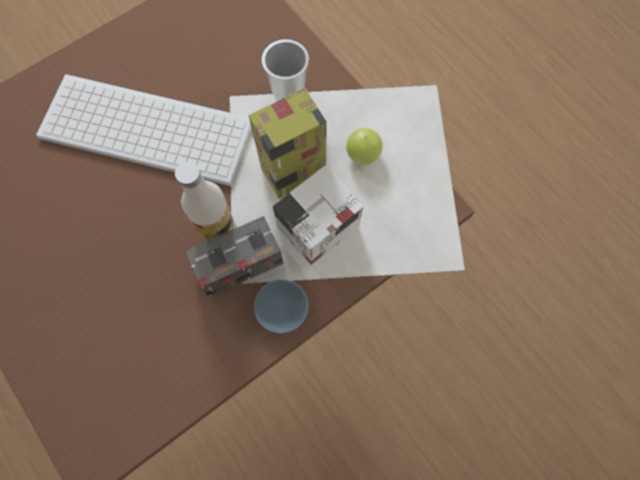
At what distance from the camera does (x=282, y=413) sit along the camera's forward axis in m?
1.713

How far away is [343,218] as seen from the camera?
2.649 feet

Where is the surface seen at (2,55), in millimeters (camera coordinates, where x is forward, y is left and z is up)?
(2138, 1262, 733)

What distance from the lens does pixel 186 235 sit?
901 millimetres

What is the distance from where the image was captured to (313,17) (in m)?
2.194

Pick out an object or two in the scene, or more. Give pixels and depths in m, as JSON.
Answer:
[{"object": "cup", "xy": [285, 65], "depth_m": 0.945}, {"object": "box", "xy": [235, 256], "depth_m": 0.813}]

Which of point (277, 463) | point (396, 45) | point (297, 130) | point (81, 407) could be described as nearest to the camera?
point (297, 130)

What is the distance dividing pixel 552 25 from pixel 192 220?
6.514 ft

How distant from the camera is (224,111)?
0.975 m

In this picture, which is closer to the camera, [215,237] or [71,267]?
[215,237]

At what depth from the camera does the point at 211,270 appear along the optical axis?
80.6 cm

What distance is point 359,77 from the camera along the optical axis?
2.104 m

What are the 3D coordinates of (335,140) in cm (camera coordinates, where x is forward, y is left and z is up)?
(95.6, -2.8, 17.7)

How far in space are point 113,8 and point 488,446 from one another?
85.48 inches

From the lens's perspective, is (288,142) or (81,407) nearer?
(288,142)

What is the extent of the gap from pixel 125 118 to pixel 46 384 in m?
0.462

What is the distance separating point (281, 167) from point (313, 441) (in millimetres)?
1143

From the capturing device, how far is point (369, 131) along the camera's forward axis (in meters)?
0.898
